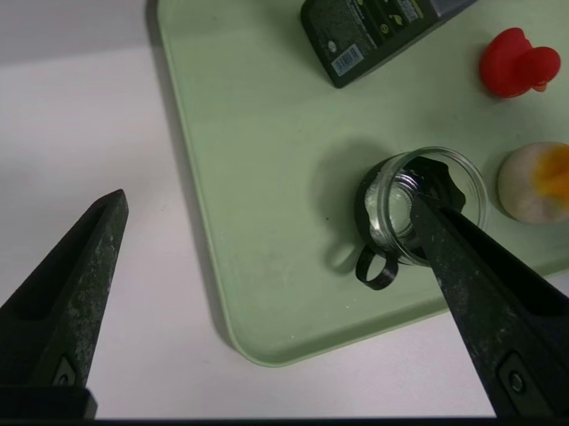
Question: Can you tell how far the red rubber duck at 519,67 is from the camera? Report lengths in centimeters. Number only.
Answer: 28.2

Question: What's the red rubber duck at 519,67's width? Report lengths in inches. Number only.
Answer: 2.0

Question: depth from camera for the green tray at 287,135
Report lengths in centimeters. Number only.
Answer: 26.9

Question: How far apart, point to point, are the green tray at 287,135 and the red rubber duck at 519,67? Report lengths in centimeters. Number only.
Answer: 18.4

